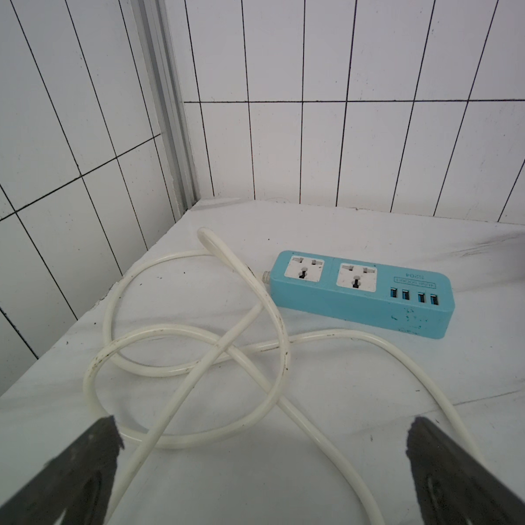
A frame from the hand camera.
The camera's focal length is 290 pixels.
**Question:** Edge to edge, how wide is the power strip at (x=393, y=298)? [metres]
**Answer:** 0.054 metres

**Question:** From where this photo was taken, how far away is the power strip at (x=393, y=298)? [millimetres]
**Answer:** 244 millimetres

